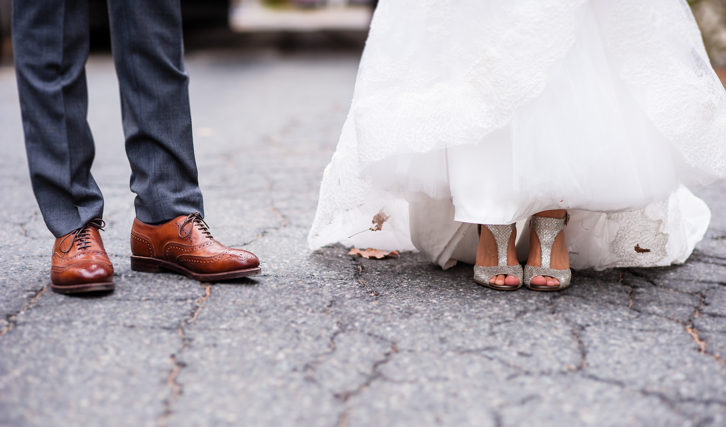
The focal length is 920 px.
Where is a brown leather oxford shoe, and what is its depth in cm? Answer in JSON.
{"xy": [188, 251], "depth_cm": 159.4}
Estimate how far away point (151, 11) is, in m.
1.528
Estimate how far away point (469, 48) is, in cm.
151.0
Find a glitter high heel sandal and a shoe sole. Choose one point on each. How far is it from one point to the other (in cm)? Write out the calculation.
Glitter high heel sandal: pixel (545, 247), depth ≈ 162.0 cm
Shoe sole: pixel (189, 274), depth ≈ 160.1 cm
Offset in the image plane ≈ 62.1 cm
Depth offset = 162.0 - 160.1 = 1.9 cm
Straight-line distance = √(offset in the image plane² + depth offset²) = √(62.1² + 1.9²) = 62.1 cm
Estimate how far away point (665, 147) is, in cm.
151.1
